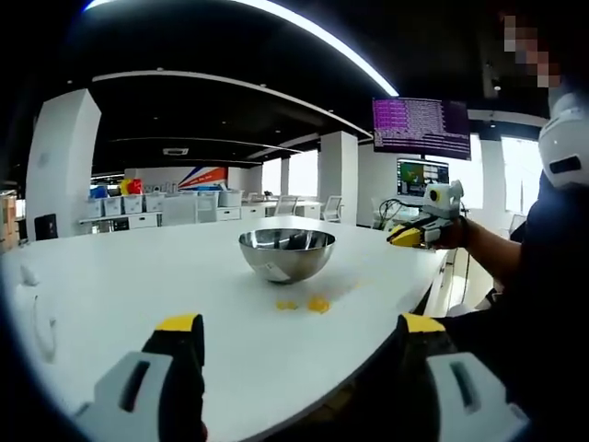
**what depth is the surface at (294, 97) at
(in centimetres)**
approximately 290.1 cm

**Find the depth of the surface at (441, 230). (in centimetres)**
approximately 29.6 cm

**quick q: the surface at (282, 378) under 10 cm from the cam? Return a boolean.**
false

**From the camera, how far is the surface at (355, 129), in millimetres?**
approximately 4334 mm

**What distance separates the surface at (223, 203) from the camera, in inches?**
approximately 102.7 in

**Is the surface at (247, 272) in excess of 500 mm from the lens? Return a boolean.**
false

